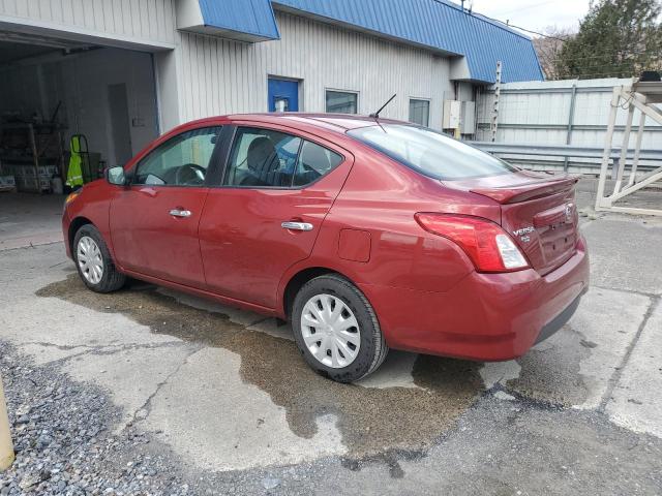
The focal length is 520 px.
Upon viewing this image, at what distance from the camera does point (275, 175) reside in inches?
136

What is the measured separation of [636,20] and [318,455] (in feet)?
104

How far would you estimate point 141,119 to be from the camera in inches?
414

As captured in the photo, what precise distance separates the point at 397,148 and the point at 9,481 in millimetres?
2693

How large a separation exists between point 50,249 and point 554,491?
259 inches

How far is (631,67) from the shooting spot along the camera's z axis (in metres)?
26.8

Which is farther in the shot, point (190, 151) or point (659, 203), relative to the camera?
point (659, 203)

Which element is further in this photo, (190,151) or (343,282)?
(190,151)

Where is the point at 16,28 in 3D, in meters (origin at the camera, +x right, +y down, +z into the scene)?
(-3.82, -2.67, 6.30)

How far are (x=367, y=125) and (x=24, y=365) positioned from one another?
9.25 feet

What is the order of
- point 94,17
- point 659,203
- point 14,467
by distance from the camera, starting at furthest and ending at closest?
point 659,203
point 94,17
point 14,467

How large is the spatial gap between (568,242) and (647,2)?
30.5 meters

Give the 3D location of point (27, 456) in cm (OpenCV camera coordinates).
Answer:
(-148, 101, 253)

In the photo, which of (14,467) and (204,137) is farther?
(204,137)

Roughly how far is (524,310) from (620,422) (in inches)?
34.3

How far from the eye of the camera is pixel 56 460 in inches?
98.7

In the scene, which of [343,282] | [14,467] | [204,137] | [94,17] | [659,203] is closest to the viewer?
[14,467]

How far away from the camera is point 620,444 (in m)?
2.64

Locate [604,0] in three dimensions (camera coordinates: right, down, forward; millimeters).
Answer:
(14251, -12904, 27078)

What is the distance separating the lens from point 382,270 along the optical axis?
112 inches

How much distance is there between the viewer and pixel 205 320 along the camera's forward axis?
427cm

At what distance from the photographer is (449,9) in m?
14.3

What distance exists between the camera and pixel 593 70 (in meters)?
27.5
